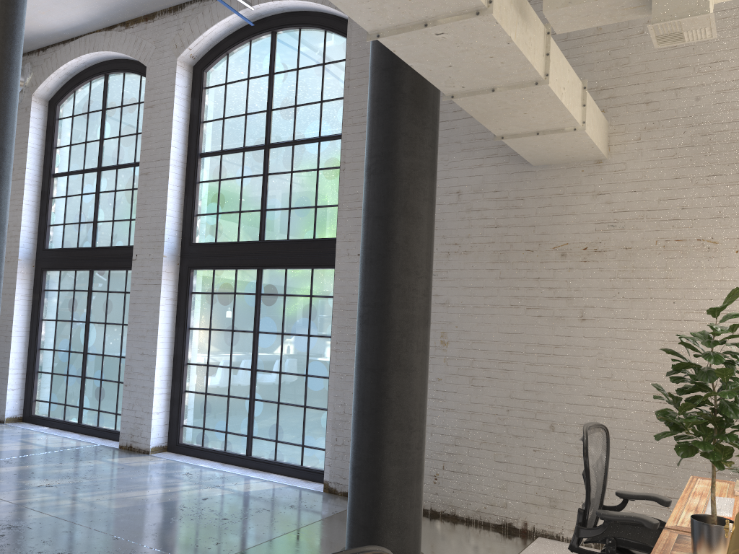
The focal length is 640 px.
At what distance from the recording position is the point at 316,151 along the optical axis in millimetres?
6941

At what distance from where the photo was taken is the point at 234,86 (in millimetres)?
7665

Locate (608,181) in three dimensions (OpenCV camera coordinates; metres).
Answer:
(1.87, -0.83, 5.02)

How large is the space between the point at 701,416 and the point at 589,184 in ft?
9.11

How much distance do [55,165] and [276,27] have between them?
4308mm

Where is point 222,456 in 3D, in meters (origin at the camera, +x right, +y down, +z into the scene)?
(-1.65, 1.91, 7.21)

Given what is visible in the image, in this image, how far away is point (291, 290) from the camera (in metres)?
6.96

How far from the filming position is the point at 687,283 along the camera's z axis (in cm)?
467

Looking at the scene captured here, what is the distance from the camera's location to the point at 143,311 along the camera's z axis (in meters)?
7.69

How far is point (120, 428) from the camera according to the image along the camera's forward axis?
27.0ft

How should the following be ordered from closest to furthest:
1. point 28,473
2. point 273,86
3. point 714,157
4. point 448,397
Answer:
point 714,157, point 448,397, point 28,473, point 273,86

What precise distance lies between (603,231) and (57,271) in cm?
758

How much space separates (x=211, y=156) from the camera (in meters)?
7.76

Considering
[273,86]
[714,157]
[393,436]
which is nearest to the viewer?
[393,436]

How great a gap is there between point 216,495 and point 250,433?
1.28 m

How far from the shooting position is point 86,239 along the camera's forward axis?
891 cm

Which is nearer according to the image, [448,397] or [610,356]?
[610,356]

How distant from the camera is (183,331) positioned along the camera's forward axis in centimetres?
768

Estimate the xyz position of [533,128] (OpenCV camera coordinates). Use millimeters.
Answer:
(1123, -1082, 4378)

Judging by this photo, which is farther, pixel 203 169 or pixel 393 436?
pixel 203 169

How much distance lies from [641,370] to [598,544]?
1359mm

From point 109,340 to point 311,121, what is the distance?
4054mm

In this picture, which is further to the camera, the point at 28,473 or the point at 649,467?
the point at 28,473
